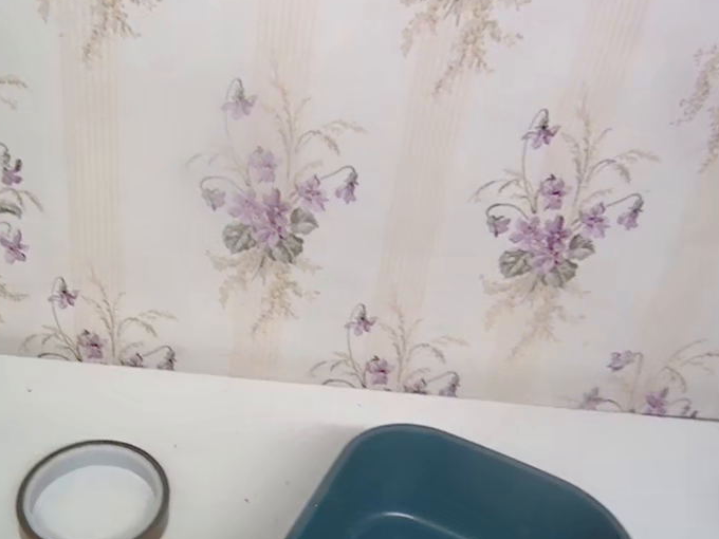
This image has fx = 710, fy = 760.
What depth does the camera see pixel <302, 389> at, in meters? Round it. Just the number. 0.56
Depth order question: does pixel <663, 277> come after pixel <269, 109> going away from the camera? True or false? true
Do you think pixel <4, 108> or pixel <643, 341> is closer to the camera? pixel <4, 108>
Let me check the distance from pixel <302, 389> to pixel <4, 108>. Report lengths in meters. Round it. Just the number. 0.29
Guess how far pixel <481, 383> is from the lens. Report lengths in meters. Round it. Just the number. 0.61
How far does pixel <185, 299> lie from the point of view of this shot, in meters? Round it. Just the number. 0.55
In the actual world, pixel <185, 299> is how far from pixel <643, 341>, in meters? Round it. Just the number. 0.37
